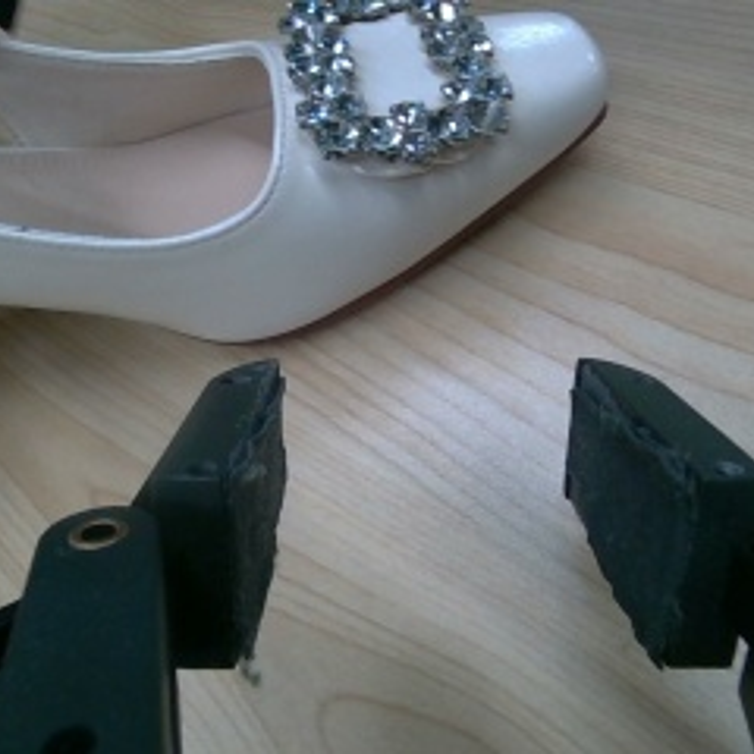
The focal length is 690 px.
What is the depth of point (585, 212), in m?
0.158
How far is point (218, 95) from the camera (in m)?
0.177
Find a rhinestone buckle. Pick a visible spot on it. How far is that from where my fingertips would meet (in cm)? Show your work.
Where the fingertips would meet: pixel (426, 416), depth ~ 11.2 cm
Rhinestone buckle: pixel (413, 136), depth ~ 12.8 cm
Ahead = object depth - fingertip depth = 12.8 - 11.2 = 1.6 cm
Right of the fingertips ~ -0.1 cm
Down from the fingertips ~ -5.1 cm
Straight-line distance = sqrt(ahead**2 + right**2 + down**2) = sqrt(1.6**2 + (-0.1)**2 + (-5.1)**2) = 5.3 cm
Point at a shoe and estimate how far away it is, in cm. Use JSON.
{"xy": [227, 180], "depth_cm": 18.2}
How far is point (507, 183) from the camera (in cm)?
14.8
